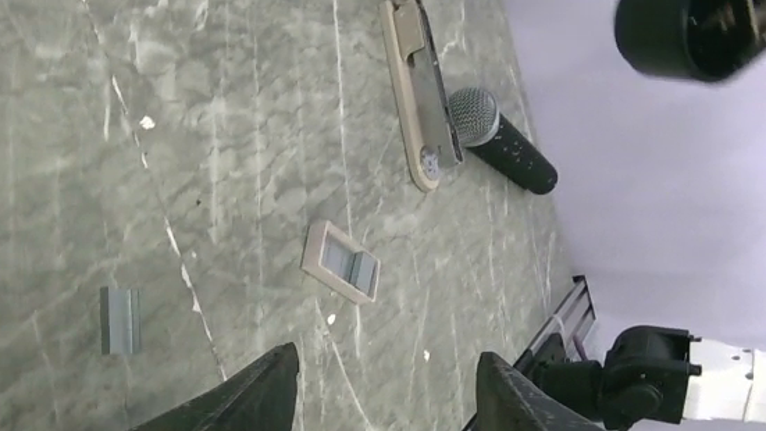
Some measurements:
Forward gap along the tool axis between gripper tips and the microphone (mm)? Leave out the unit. 330
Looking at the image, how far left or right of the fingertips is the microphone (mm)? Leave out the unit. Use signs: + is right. 69
